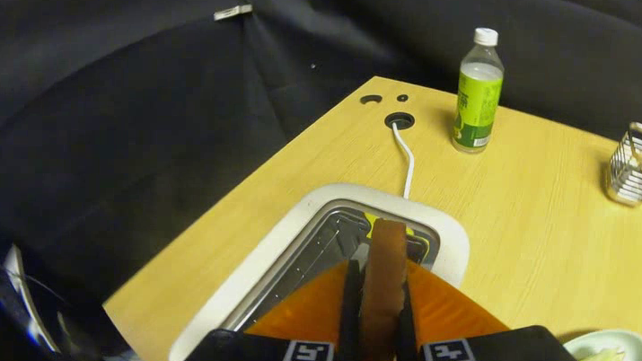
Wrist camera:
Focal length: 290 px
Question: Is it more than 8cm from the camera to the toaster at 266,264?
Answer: Yep.

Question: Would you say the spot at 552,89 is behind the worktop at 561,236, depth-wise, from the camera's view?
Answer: Yep.

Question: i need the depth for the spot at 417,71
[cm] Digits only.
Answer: 60

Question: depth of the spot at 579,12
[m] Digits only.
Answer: 0.27

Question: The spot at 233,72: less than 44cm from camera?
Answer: Nope.

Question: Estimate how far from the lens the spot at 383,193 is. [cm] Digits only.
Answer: 19

